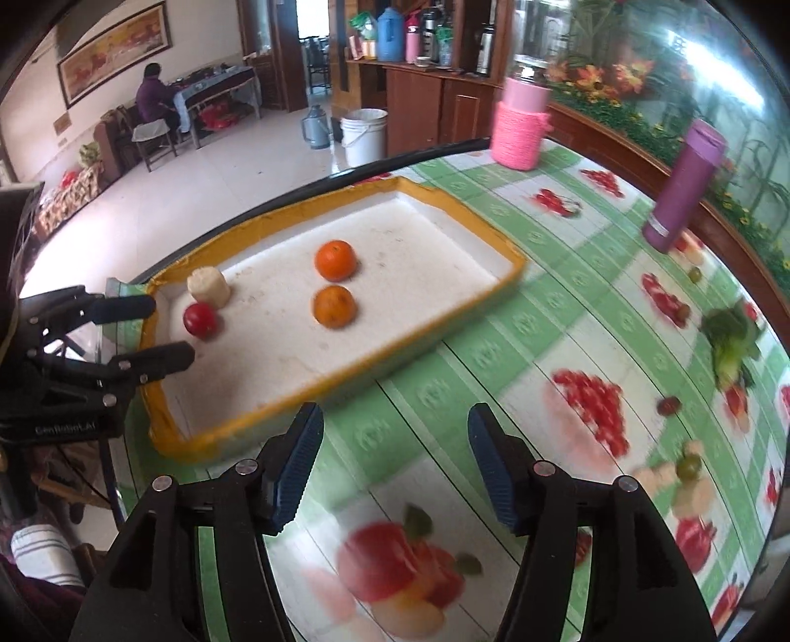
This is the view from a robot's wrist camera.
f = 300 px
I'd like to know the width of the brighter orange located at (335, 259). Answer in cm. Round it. 3 cm
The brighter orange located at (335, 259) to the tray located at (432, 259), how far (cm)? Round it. 9 cm
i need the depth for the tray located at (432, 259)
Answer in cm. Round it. 27 cm
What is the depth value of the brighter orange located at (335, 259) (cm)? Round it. 24 cm
